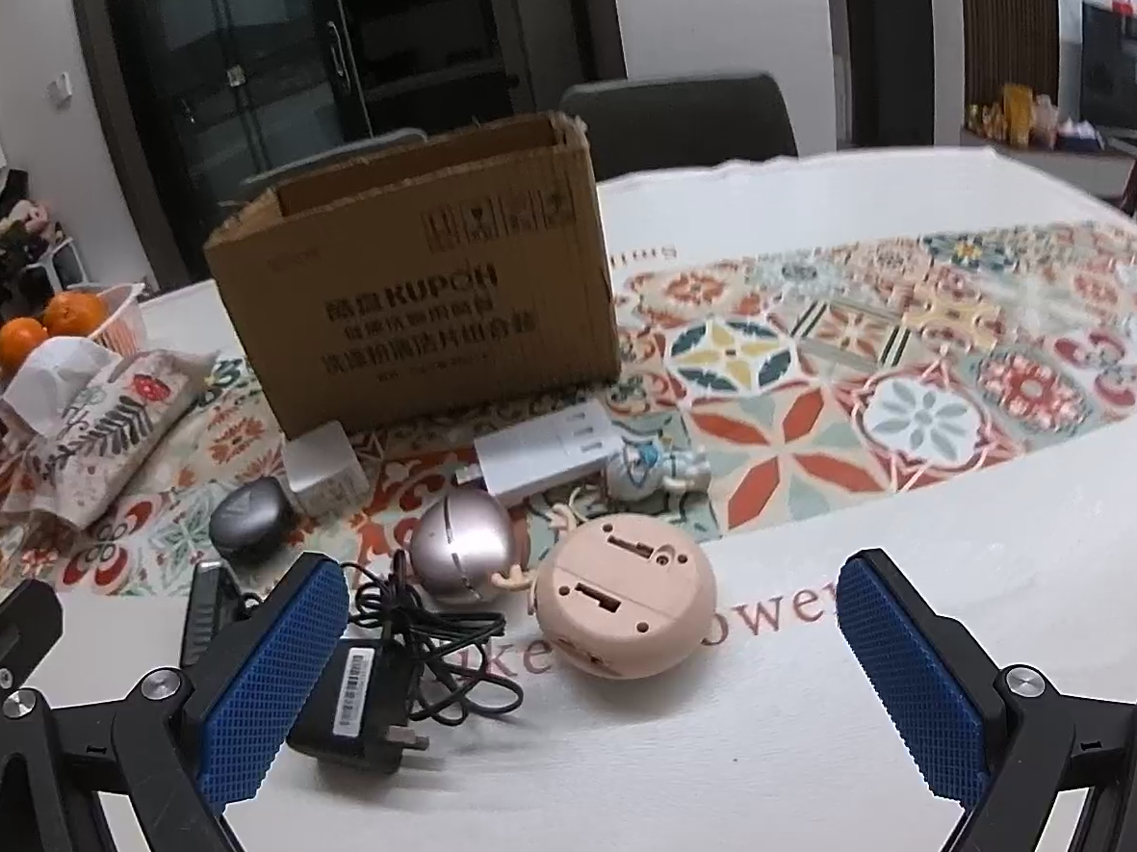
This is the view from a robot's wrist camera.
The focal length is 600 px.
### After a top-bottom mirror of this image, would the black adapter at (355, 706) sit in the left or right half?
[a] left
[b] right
a

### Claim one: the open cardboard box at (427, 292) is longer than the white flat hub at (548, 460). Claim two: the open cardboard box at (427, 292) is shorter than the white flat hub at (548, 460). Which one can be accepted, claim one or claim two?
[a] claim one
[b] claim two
a

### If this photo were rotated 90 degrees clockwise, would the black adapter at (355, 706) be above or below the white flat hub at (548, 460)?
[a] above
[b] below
a

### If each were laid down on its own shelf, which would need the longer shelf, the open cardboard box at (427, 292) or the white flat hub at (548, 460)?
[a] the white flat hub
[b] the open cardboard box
b

